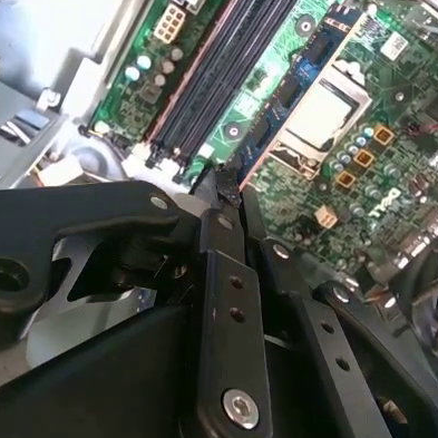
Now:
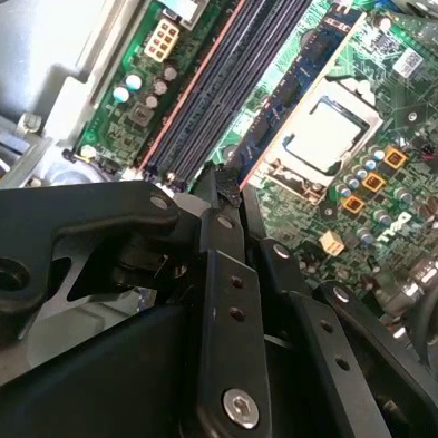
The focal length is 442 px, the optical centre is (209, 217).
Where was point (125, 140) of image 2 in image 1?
[135, 117]
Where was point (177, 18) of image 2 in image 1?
[184, 3]
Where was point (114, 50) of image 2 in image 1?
[126, 34]
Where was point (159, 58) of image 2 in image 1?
[167, 40]
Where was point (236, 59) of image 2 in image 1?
[237, 42]
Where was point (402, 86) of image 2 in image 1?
[390, 67]
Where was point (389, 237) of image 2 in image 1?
[380, 213]
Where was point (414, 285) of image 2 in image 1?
[404, 259]
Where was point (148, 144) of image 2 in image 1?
[156, 120]
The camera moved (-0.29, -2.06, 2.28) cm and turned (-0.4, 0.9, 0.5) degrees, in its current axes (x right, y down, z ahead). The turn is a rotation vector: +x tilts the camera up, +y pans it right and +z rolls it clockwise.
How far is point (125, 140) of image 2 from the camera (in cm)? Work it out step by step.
Match in image 1: (135, 117)
Lens distortion: small
With the camera's turn undone = (135, 117) rotated by (0.4, -0.9, -0.5) degrees = (127, 114)
Disparity in y = 114 - 140 = -26 px
Pixels from centre = 114 - 217 = -103 px
Depth = (focal length * move down - pixels from centre * move ahead) / disparity = (442 * (-2.06) - (-103) * 2.28) / (-26) = (-910.52 - (-234.84)) / (-26) = -675.68 / (-26) = 26.0 cm
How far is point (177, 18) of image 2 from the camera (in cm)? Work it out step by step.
Match in image 1: (184, 3)
Lens distortion: small
With the camera's turn undone = (184, 3) rotated by (0.4, -0.9, -0.5) degrees = (175, -1)
Disparity in y = -1 - 18 = -19 px
Pixels from centre = -1 - 217 = -218 px
Depth = (focal length * move down - pixels from centre * move ahead) / disparity = (442 * (-2.06) - (-218) * 2.28) / (-19) = (-910.52 - (-497.04)) / (-19) = -413.48 / (-19) = 21.8 cm
